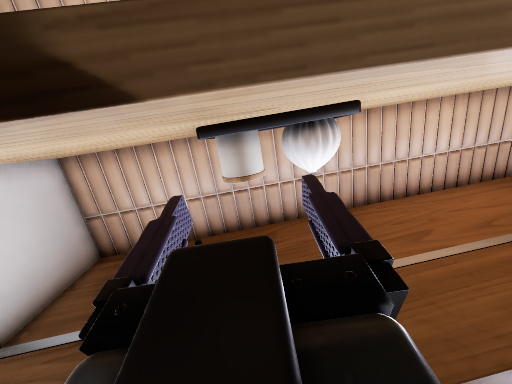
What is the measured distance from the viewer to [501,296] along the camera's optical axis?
28.9cm

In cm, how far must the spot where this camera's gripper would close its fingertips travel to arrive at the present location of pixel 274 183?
46.3

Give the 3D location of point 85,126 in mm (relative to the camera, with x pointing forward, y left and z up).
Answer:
(140, 126, 48)

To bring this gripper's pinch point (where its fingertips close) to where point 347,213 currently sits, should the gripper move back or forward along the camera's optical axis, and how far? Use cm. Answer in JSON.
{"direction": "back", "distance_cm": 5.4}

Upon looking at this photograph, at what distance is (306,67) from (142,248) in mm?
135

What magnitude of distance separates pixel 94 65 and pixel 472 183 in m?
1.064

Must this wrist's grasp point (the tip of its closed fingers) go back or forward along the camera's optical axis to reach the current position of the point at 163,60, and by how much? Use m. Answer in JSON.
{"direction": "back", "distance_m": 0.060}

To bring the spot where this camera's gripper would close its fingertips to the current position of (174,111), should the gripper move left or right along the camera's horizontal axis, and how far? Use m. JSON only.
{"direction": "left", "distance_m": 0.050}

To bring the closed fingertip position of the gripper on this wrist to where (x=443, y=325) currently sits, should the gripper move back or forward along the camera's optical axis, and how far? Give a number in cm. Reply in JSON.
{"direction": "forward", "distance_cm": 10.5}

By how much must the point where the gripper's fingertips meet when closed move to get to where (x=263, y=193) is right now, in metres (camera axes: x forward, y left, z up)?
(0.457, -0.034, 0.001)

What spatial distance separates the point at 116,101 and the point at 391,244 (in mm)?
545

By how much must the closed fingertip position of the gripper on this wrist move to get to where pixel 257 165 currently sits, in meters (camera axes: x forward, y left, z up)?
(0.165, -0.012, 0.051)

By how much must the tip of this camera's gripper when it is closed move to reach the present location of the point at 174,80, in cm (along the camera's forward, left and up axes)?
(-5.7, 3.4, 6.5)

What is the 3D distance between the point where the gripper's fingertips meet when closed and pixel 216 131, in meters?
0.159

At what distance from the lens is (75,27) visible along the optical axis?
0.296ft

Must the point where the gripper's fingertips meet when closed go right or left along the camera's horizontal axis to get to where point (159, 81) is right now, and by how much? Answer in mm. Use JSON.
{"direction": "left", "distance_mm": 41}

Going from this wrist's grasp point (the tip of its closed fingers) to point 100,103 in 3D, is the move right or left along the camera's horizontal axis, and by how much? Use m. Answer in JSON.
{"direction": "left", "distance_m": 0.071}

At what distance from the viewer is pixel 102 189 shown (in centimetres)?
55.0

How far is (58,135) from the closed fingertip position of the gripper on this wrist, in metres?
0.165

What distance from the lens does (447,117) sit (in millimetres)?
619
